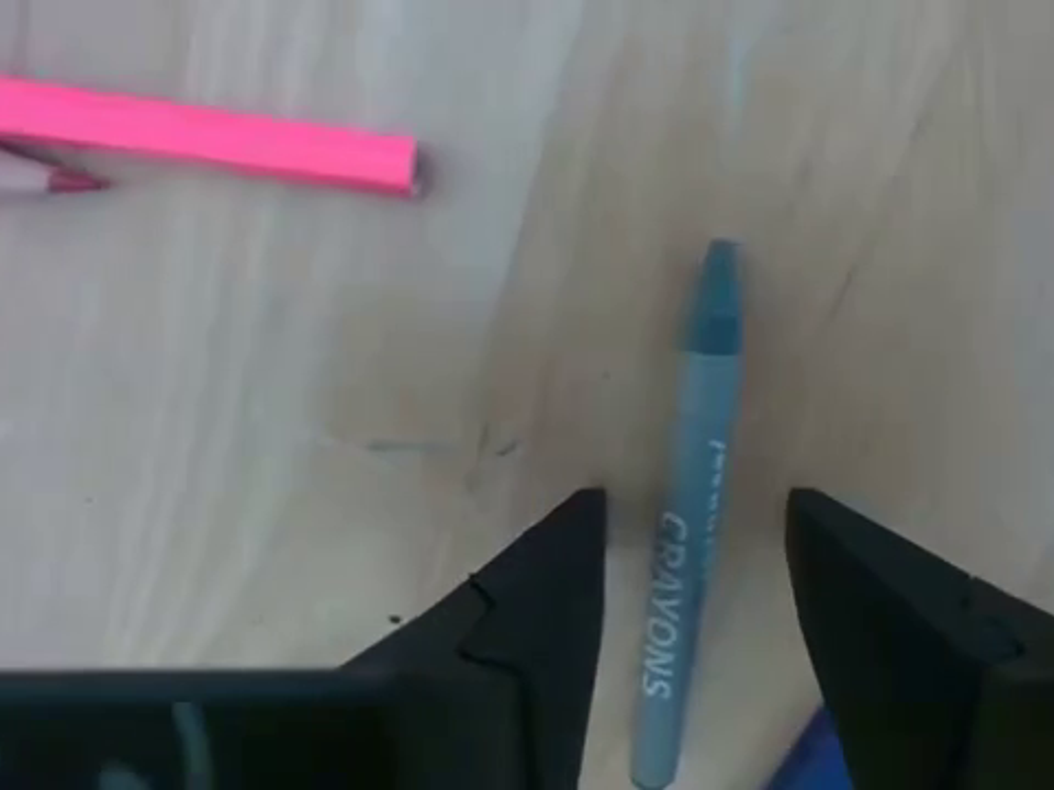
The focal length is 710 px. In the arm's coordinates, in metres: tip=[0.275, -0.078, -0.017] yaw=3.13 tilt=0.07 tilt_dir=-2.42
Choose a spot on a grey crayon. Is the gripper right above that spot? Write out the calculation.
Grey crayon: pixel (684, 525)
Spot straight below the gripper: (699, 525)
Gap right in the picture: about -0.004 m
Gap up in the picture: about 0.006 m
Picture right, in the arm's axes = (cos(yaw), sin(yaw)) = (cos(3.13), sin(3.13)) = (-1.000, 0.012)
Picture up, in the arm's axes = (-sin(yaw), cos(yaw)) = (-0.012, -1.000)
Move = gap right * picture right + gap up * picture up = -0.004 * (-1.000, 0.012) + 0.006 * (-0.012, -1.000) = (0.004, -0.006) m
Goal = tip + move = (0.275, -0.078) + (0.004, -0.006) = (0.279, -0.084) m
Length of the move = sqrt(0.004^2 + (-0.006)^2) = 0.007 m
Lined up (within 0.02 m)? 0.007 < 0.02, so yes
